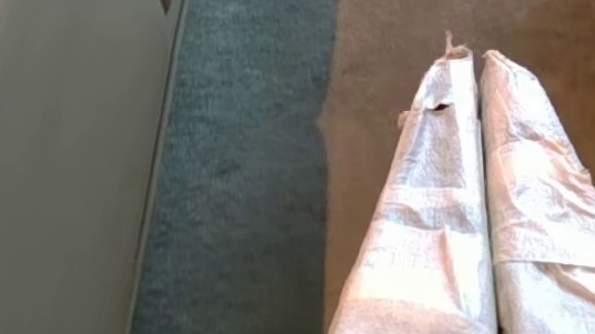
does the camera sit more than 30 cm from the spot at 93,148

yep

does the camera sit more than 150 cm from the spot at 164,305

nope

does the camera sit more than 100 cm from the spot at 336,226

nope

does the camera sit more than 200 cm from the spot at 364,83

nope

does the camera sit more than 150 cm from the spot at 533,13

nope

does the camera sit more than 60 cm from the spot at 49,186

nope

